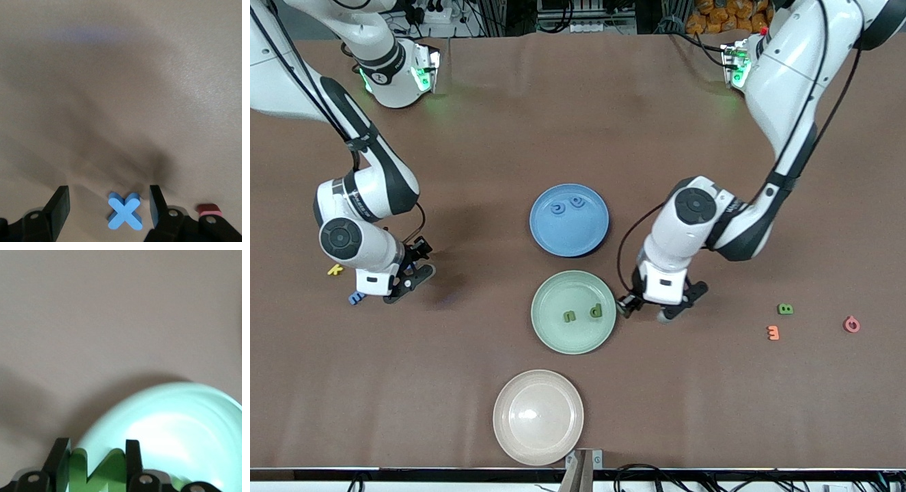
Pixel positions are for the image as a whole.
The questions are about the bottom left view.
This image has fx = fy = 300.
> how far away is the green zigzag letter @ (96, 478) from the camera in this shot
approximately 15.2 centimetres
> how far away is point (35, 294) from the camera in this shot
approximately 21.1 centimetres
> how far away is point (51, 477) from the camera in this shot
approximately 12.7 centimetres
> how far away is point (161, 348) from the camera in this shot
approximately 25.1 centimetres
